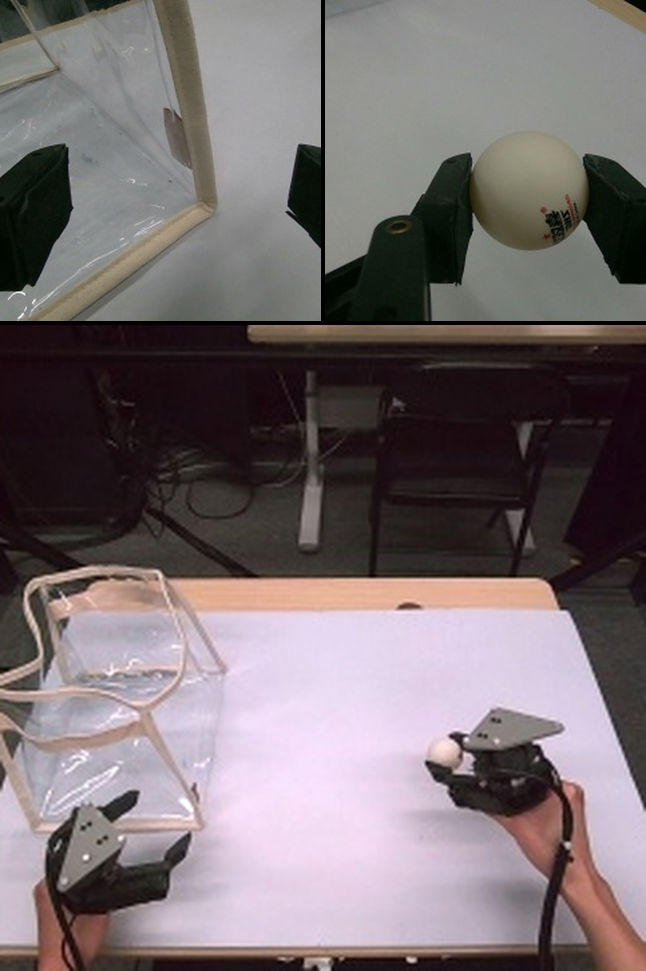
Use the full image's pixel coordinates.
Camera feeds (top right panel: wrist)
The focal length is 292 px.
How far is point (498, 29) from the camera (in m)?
0.31
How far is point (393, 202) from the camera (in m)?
0.19
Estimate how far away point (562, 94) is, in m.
0.27
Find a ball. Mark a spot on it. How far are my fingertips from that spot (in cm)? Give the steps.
Where the fingertips would meet: pixel (526, 177), depth ≈ 11.2 cm
Ball: pixel (528, 189), depth ≈ 8.0 cm
Ahead = object depth − fingertip depth = 8.0 − 11.2 = -3.2 cm
Right of the fingertips ≈ -0.2 cm
Down from the fingertips ≈ 0.1 cm
Total distance = √(ahead² + right² + down²) = √((-3.2)² + (-0.2)² + 0.1²) = 3.2 cm
